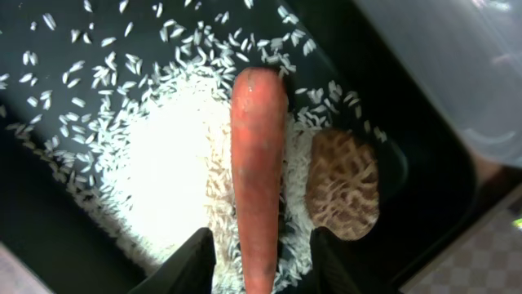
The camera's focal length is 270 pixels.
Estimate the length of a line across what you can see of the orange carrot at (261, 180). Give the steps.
True size ≈ 2.4 cm
Endpoints: (233, 179), (279, 182)
Size in the image = √((279 − 233)² + (182 − 179)²) = 46 px
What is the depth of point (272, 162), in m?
0.134
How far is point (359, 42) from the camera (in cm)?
15.5
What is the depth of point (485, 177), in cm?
16.8
